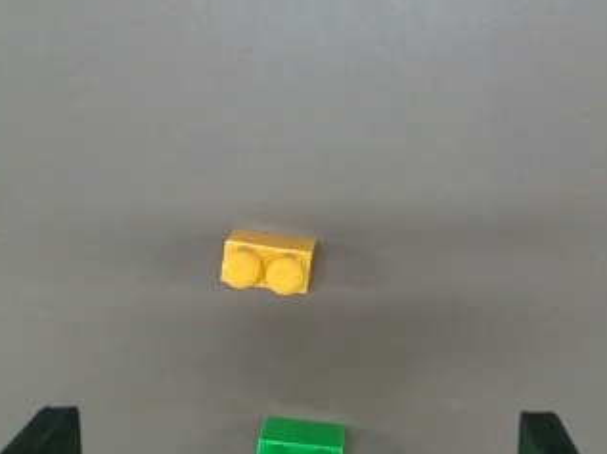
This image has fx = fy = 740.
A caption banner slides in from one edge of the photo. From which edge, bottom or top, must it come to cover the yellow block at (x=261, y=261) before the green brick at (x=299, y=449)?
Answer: top
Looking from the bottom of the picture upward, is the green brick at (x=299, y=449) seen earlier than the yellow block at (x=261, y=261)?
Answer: yes
